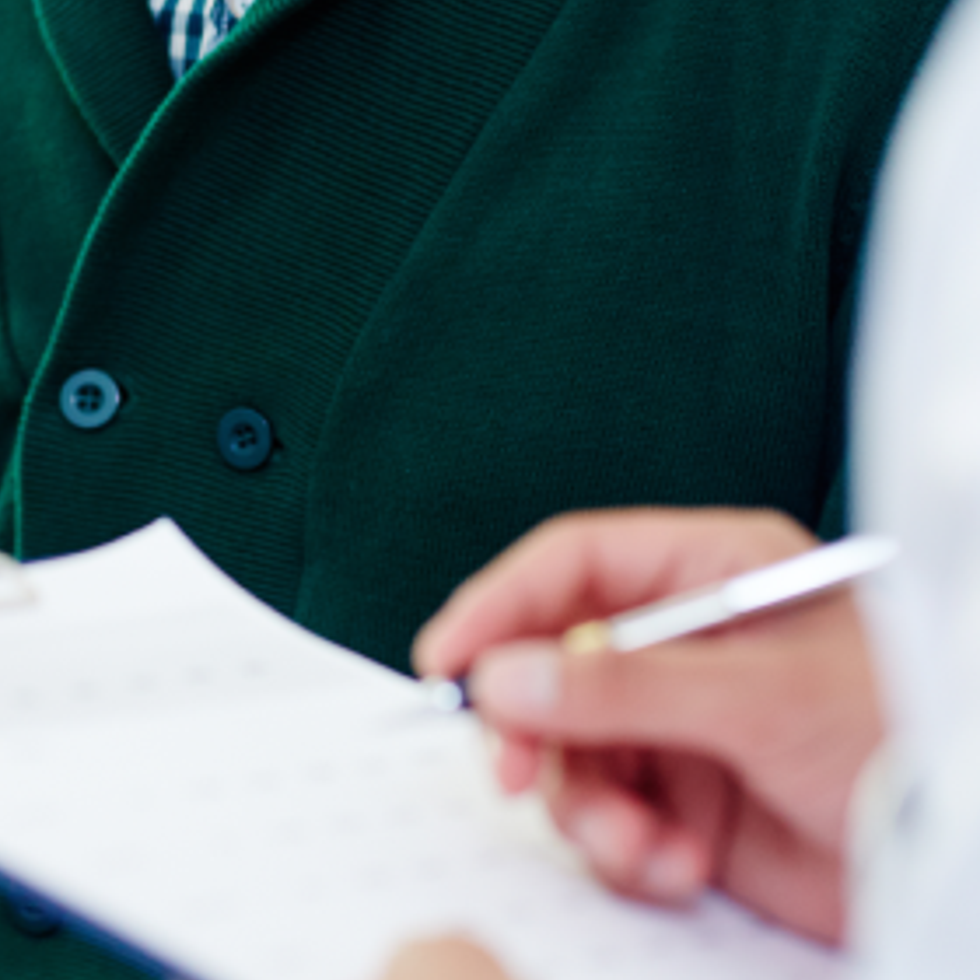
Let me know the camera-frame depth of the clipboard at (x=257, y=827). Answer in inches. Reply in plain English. 23.2 inches from the camera.
